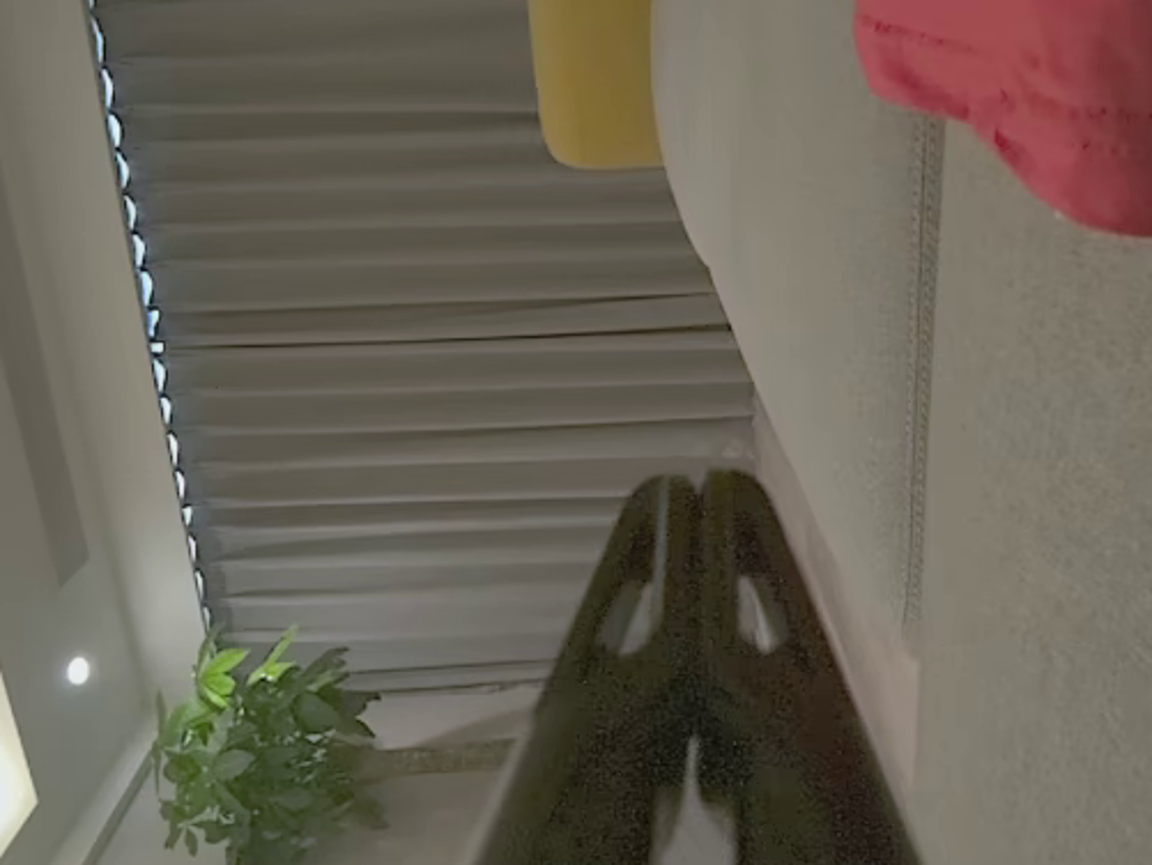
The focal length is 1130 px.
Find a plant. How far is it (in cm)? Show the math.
Pixel: (260, 744)
Edge pixels: (166, 838), (346, 685)
Span in the image = sqrt((346 - 166)^2 + (838 - 685)^2) = 236 px
Actual span ≈ 69.3 cm
Depth = focal length * actual span / span in the image = 1130 * 69.3 / 236 = 331.8 cm
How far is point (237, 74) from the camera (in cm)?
356.3
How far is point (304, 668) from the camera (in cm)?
352.6
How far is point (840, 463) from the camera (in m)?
0.707
